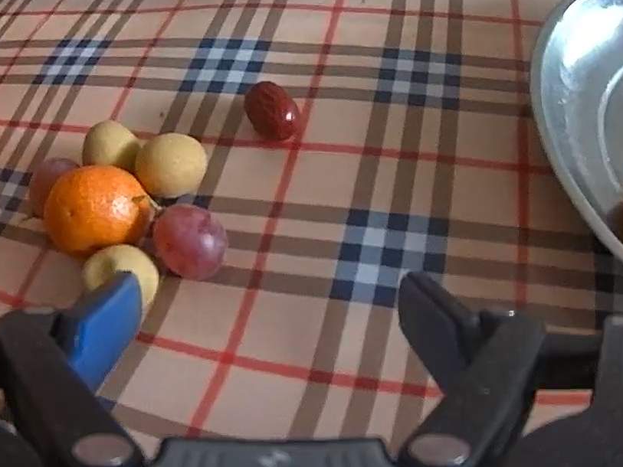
To move the metal plate near (568, 70) away from the middle of the image, do I slide it right or left?
right
To centre the metal plate near (568, 70) in the photo, should the metal plate near (568, 70) be slid right or left, as seen from the camera?
left
Would cropping away the right half of the photo leave the reddish grape near (188, 239) in it?
yes
